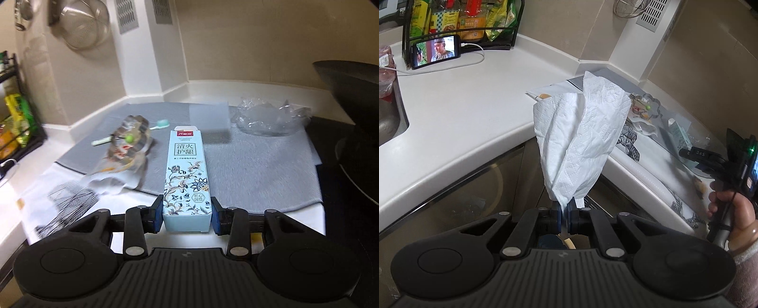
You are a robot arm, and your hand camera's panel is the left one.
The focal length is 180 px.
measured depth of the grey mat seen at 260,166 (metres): 0.23
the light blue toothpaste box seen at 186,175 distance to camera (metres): 0.15
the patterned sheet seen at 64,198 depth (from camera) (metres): 0.22
